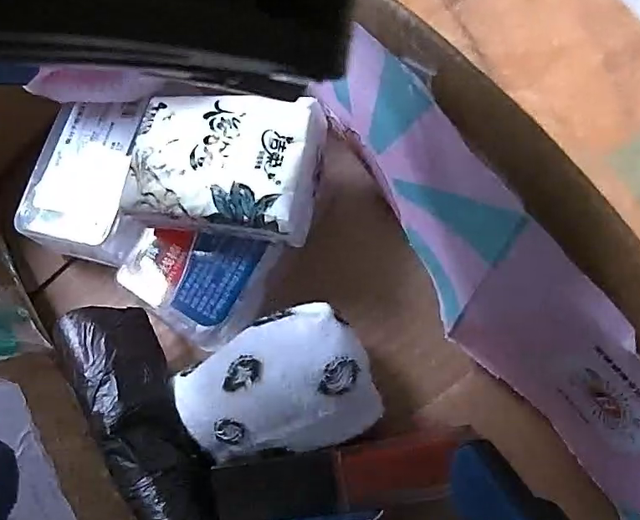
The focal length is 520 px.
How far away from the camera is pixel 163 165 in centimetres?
16.0

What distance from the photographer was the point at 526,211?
86 millimetres

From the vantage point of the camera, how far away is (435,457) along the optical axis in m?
0.142

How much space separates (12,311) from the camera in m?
0.179

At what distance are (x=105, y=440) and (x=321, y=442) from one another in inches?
2.89

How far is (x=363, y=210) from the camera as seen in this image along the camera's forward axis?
0.627 feet

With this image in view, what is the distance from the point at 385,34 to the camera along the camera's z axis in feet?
0.333

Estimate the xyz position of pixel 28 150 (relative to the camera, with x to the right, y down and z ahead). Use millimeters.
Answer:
(-148, -60, 231)

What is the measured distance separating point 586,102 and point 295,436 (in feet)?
0.603

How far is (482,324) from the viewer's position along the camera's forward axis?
13.2cm

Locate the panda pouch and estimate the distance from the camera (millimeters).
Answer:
(280,380), 145 millimeters

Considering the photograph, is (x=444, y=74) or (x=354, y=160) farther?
(x=354, y=160)

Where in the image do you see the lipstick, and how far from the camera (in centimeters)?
[364,476], 14.4 centimeters

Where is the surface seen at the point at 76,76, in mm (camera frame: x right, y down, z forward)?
(-81, -66, 155)

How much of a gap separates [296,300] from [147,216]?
0.200 feet

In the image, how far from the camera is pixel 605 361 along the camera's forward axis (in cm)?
8.9

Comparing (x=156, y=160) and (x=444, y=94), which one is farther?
(x=156, y=160)

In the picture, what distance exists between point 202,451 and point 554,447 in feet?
0.390

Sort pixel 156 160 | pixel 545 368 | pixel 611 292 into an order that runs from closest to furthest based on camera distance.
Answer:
pixel 611 292 → pixel 545 368 → pixel 156 160
